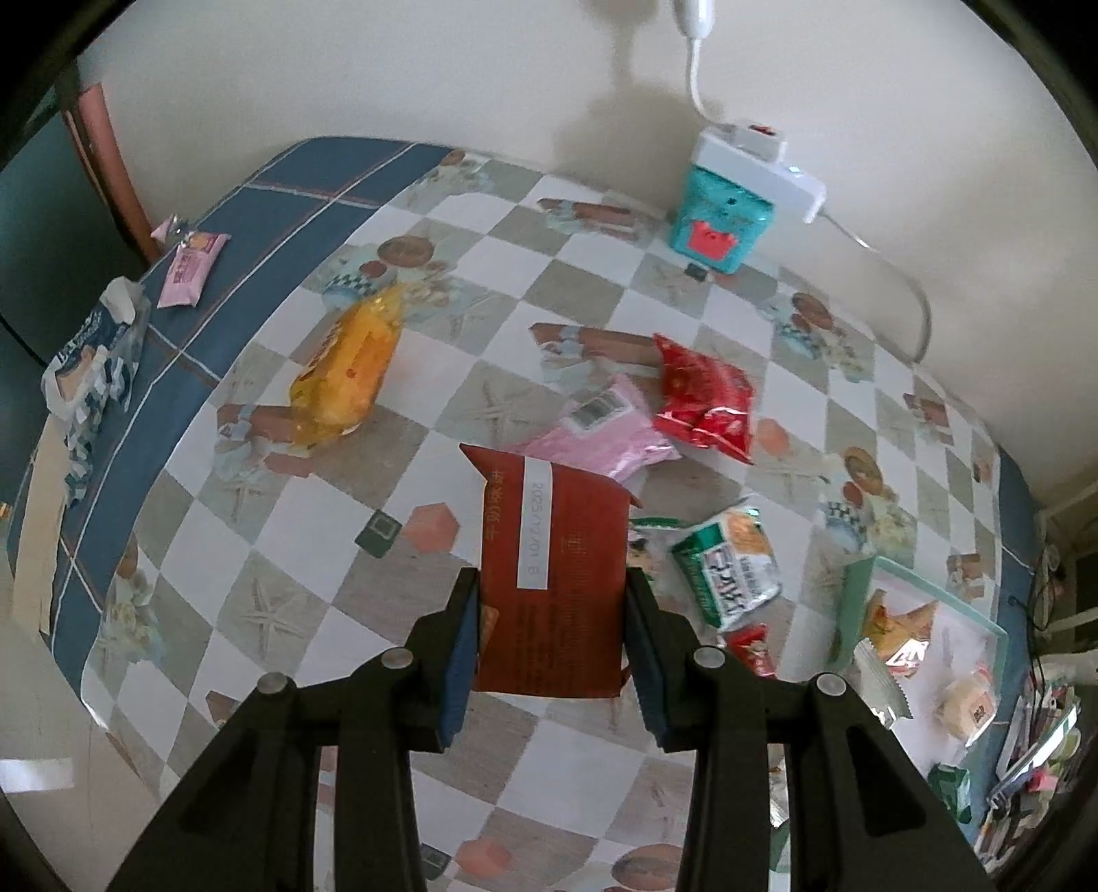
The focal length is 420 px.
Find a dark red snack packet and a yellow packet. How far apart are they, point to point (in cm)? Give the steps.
Dark red snack packet: pixel (553, 577), depth ≈ 10.8 cm
Yellow packet: pixel (347, 364), depth ≈ 21.1 cm
Offset across the image ≈ 14.3 cm
Depth offset = 21.1 - 10.8 = 10.3 cm
Straight-line distance = √(offset across the image² + depth offset²) = √(14.3² + 10.3²) = 17.6 cm
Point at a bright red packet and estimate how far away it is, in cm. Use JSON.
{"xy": [707, 398], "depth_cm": 23.6}
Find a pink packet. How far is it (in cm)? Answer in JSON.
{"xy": [604, 429], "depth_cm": 22.5}
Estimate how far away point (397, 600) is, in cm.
21.4
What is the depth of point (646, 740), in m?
0.199
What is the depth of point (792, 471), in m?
0.272
